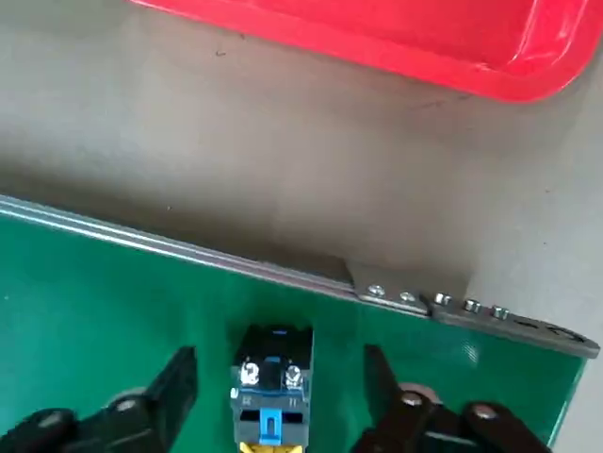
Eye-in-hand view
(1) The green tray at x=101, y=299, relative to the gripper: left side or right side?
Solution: left
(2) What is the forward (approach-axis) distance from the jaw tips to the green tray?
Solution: approx. 1.7 centimetres
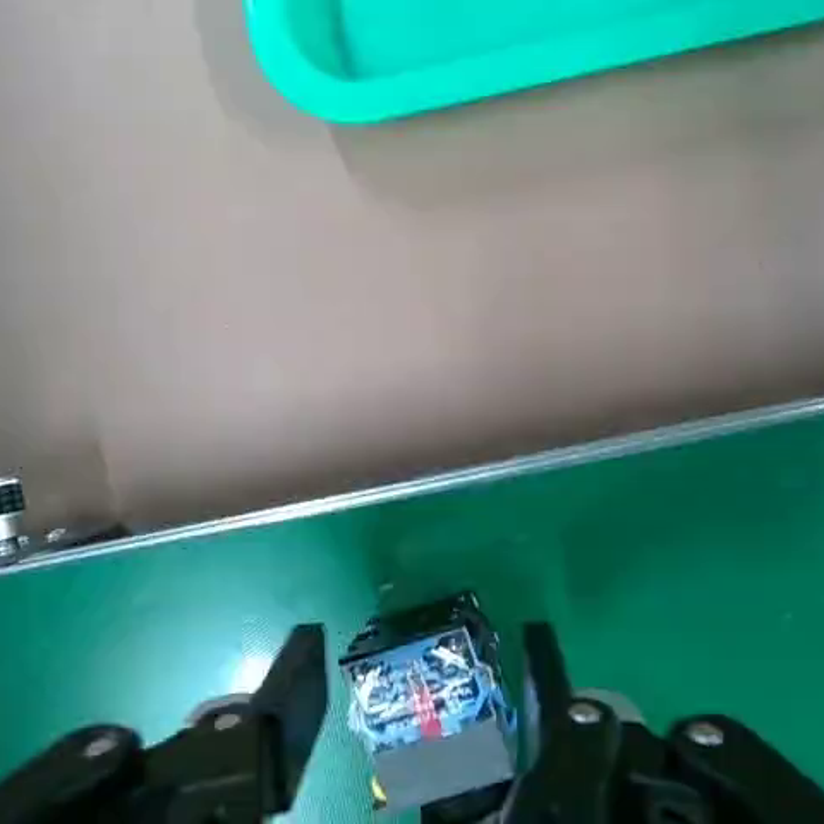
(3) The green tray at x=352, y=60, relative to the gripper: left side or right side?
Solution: left
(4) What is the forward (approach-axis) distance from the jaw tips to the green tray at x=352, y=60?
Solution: approx. 11.1 centimetres
